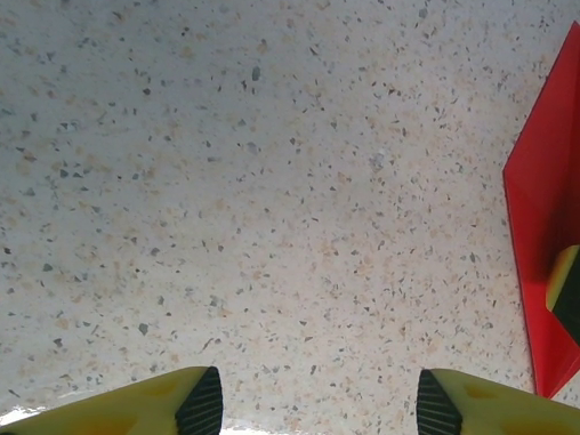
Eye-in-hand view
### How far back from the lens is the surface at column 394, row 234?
I'd estimate 7.9 inches.

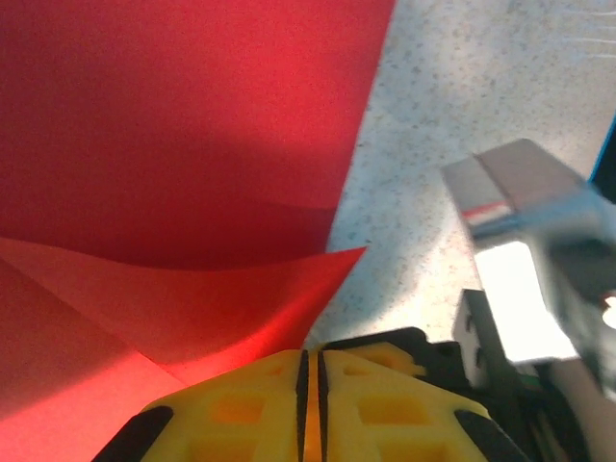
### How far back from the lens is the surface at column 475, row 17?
I'd estimate 5.9 inches.

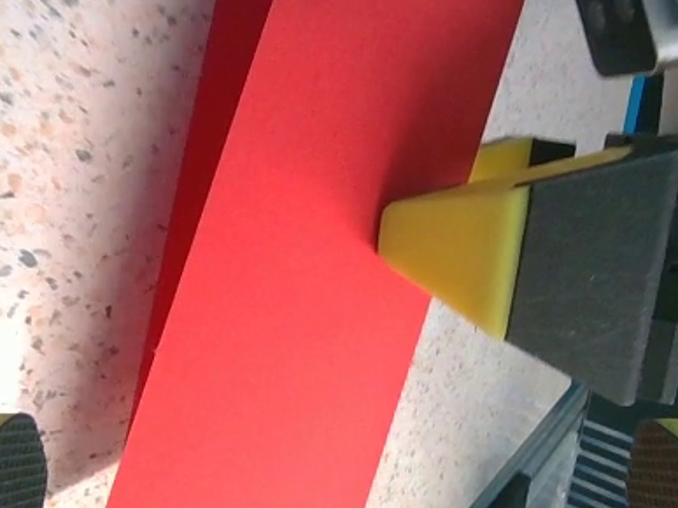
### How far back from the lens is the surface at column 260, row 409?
I'd estimate 6.9 inches.

